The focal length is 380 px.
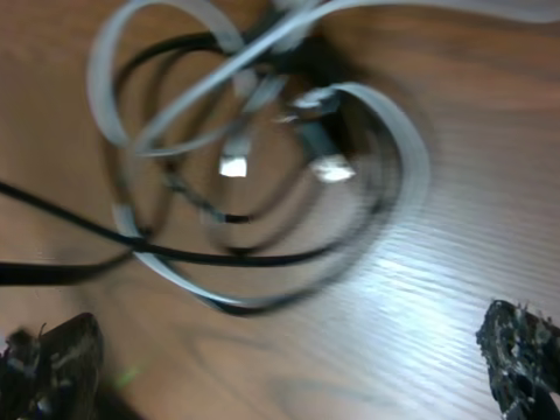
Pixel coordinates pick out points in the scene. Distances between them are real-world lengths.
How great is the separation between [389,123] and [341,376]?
0.166m

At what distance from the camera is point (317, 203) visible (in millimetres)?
223

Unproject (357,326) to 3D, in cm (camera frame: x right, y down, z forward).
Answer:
(4.8, 7.1, 23.2)

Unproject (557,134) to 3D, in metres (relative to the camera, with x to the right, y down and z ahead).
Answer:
(0.113, -0.031, 0.152)

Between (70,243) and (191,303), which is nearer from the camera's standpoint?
(191,303)

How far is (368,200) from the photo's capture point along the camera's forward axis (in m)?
0.206

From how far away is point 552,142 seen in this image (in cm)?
15.4

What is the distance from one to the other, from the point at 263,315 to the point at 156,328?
0.452 feet

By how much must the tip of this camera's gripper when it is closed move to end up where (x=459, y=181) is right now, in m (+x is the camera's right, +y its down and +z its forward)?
(0.084, -0.048, 0.083)

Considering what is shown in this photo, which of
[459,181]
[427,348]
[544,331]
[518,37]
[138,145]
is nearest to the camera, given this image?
[544,331]

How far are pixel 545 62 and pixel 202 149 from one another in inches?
7.74

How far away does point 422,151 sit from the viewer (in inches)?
7.20

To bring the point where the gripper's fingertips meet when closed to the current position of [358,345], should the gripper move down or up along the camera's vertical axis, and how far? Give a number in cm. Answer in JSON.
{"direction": "down", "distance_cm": 5.0}

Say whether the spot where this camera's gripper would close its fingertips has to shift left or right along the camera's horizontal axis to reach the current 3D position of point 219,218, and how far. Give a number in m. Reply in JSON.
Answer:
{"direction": "left", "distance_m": 0.043}

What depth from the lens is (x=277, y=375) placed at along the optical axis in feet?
0.930

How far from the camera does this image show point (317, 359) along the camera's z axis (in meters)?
0.257

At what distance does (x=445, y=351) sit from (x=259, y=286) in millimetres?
124

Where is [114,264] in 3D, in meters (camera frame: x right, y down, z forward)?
(-0.160, 0.052, 0.366)

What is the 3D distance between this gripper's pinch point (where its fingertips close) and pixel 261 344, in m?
0.200

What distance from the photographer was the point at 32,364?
7.0 cm

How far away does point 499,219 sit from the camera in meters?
0.172

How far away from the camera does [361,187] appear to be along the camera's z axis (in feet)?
0.675

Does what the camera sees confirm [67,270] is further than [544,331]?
Yes

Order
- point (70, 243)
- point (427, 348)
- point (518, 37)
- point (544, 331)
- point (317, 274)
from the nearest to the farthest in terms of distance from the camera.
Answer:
point (544, 331), point (518, 37), point (427, 348), point (317, 274), point (70, 243)

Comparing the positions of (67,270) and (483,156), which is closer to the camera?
(483,156)

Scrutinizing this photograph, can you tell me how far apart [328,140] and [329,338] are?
128 mm

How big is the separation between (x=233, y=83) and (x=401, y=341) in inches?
7.21
